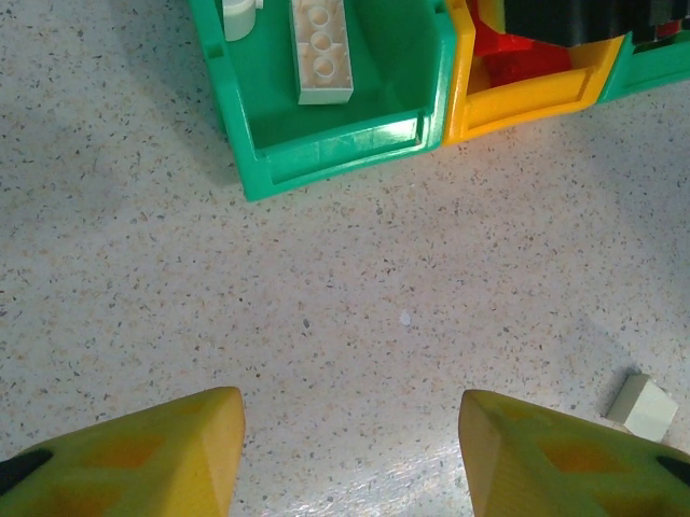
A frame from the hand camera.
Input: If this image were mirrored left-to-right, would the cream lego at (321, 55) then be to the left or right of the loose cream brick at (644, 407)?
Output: right
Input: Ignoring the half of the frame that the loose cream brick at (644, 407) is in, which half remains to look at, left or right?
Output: left
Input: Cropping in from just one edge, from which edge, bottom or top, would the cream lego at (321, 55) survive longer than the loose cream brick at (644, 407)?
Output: bottom
